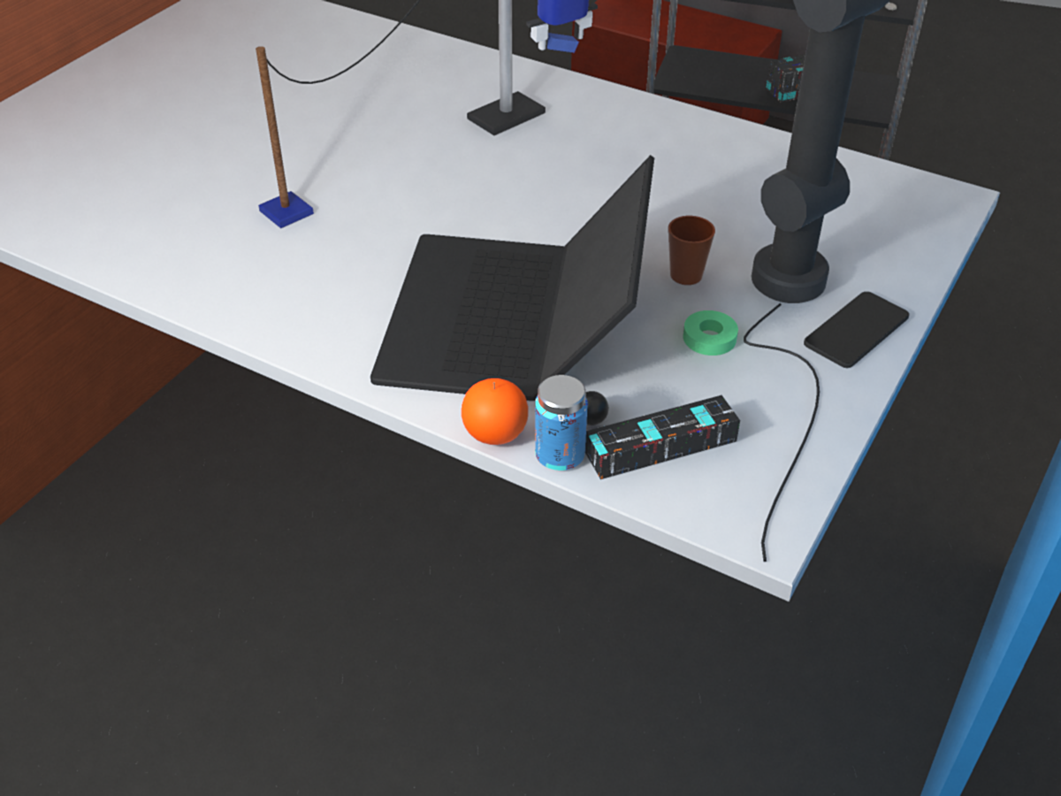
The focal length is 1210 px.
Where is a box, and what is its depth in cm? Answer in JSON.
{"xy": [661, 436], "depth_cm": 144.4}
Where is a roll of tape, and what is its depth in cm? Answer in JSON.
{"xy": [707, 340], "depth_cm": 160.1}
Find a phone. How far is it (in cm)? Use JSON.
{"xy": [856, 329], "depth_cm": 163.6}
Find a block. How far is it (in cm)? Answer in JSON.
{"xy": [561, 42], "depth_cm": 188.6}
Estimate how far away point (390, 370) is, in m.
1.567
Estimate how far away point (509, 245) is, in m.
1.765
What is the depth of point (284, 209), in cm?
182.4
